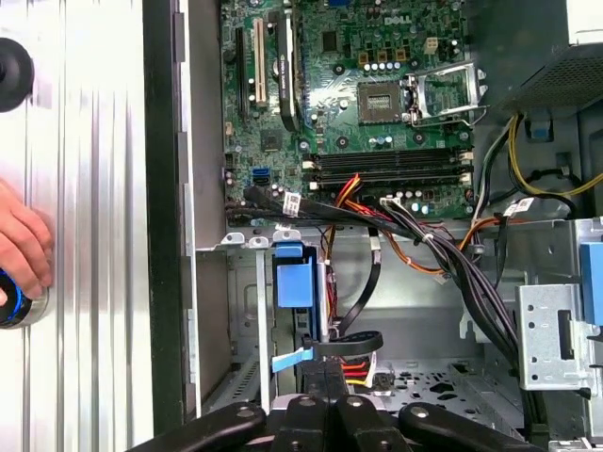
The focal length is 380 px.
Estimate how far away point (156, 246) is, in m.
0.22
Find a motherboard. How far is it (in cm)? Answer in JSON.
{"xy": [342, 88], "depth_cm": 37.3}
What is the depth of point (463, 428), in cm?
10.0
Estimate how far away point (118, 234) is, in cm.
40.4
